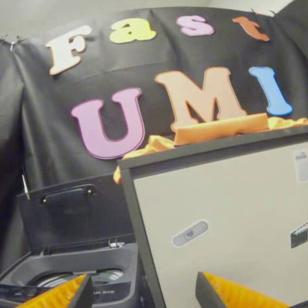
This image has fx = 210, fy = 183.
Next, the distance between the orange clothes located at x=218, y=129 and the point at x=139, y=98.
Answer:
56.5 cm
Next, the distance between the point at x=62, y=57 and the point at x=282, y=226.
Answer:
104.3 cm
Next, the distance between the point at x=269, y=227 and the point at x=213, y=149.
Answer:
16.0 cm
Next, the distance between the point at x=122, y=245 and the point at x=203, y=202.
Answer:
33.1 cm
